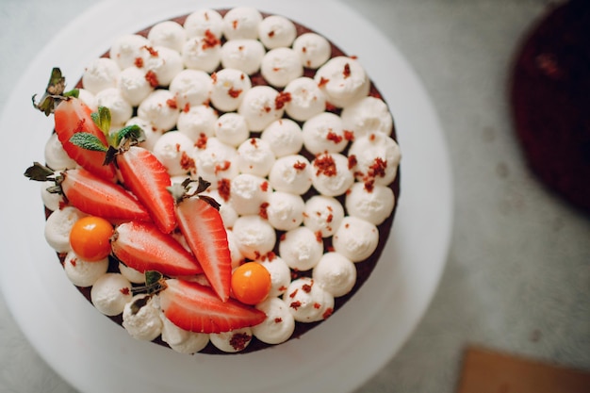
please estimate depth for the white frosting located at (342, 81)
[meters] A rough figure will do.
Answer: 0.41m
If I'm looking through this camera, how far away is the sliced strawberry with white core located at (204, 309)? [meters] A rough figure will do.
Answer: 0.38m
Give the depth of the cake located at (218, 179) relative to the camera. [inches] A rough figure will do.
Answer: 16in
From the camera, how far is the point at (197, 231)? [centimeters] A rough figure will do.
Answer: 39cm
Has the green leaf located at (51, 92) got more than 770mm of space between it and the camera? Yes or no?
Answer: no
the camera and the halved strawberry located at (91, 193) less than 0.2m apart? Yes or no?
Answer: no
